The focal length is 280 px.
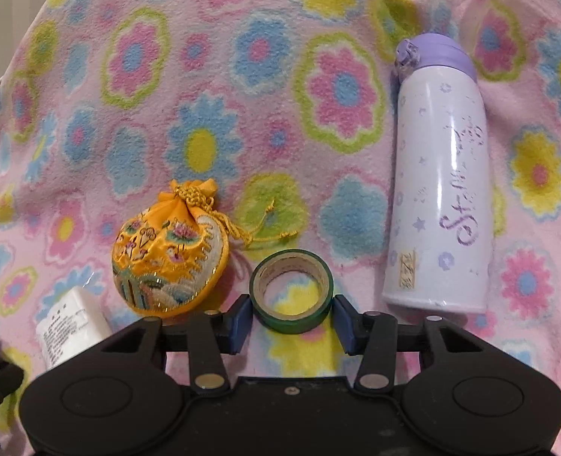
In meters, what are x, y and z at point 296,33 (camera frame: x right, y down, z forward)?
(0.009, -0.123, 0.147)

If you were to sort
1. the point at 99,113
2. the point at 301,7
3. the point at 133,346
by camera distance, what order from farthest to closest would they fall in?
the point at 99,113, the point at 301,7, the point at 133,346

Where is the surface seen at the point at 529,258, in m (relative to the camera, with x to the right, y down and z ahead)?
(0.167, 0.020, 0.131)

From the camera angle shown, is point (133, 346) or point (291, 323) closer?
point (133, 346)

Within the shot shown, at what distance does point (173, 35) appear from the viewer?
15.7 centimetres

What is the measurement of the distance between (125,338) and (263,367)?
0.082m

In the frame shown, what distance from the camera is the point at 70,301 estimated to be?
0.126m

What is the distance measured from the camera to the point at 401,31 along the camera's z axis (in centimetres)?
16.0

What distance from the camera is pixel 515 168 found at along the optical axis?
14.9cm

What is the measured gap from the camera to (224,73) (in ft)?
0.533

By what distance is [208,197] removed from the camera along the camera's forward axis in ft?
0.574

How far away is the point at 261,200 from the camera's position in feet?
0.597

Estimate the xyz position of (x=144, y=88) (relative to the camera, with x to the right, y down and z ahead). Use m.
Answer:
(-0.103, -0.103, 0.172)

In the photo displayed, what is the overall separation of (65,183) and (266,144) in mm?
187

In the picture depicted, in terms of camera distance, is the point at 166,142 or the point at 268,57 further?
the point at 166,142

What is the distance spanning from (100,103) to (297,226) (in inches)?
7.40

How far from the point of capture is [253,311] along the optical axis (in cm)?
15.3

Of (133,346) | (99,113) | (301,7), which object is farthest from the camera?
(99,113)

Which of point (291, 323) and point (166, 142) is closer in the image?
point (291, 323)

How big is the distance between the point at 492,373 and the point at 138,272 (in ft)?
0.503

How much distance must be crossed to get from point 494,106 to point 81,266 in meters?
0.344

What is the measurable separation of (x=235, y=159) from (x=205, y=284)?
0.084 metres

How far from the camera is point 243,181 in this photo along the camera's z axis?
18.2 centimetres
